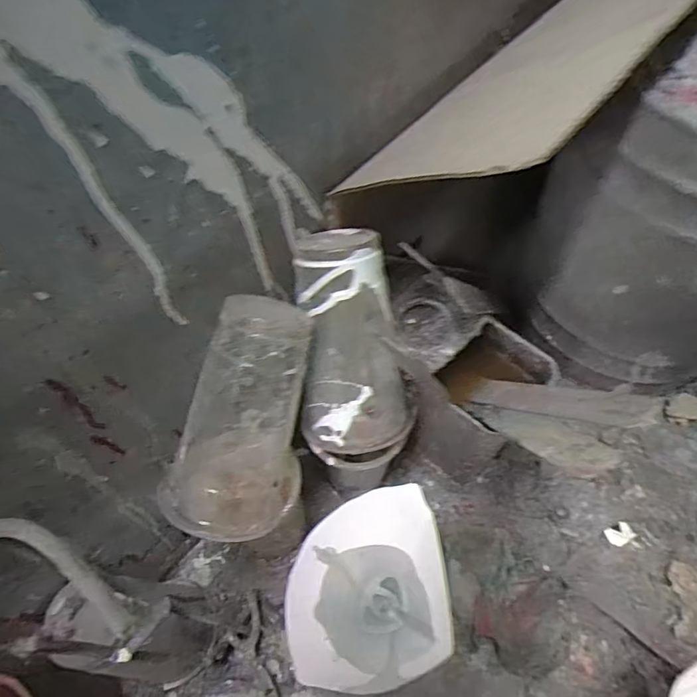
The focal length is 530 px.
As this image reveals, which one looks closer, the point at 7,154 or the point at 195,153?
the point at 7,154

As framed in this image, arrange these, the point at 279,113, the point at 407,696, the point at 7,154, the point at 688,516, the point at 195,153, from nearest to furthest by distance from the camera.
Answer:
the point at 7,154, the point at 195,153, the point at 279,113, the point at 407,696, the point at 688,516

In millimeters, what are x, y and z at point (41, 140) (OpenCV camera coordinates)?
(-126, -85, 218)

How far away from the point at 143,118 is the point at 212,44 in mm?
49

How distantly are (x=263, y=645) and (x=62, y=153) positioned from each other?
0.451 m

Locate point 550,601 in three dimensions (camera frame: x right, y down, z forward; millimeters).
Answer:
(189, 236, 496)

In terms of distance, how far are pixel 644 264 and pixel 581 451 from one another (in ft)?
0.680

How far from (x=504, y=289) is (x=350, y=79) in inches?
15.10

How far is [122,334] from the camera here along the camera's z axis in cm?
32.0

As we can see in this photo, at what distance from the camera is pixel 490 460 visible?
1.918 ft

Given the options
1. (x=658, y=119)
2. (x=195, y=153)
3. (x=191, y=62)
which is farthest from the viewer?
(x=658, y=119)

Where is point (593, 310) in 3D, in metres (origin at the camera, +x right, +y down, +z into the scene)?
(0.242, -0.038, 0.526)

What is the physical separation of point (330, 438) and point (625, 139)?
31.6 centimetres

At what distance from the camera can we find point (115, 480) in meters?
0.381

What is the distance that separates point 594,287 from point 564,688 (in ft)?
1.226

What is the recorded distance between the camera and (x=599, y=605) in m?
0.510

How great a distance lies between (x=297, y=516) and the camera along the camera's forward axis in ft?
1.722

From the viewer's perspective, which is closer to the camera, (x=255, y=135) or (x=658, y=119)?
(x=255, y=135)

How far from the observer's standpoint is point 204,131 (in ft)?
0.911

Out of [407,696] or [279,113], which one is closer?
[279,113]

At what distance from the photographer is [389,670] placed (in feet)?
1.146

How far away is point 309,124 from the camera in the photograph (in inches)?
13.31

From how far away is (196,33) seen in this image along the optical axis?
0.242 metres
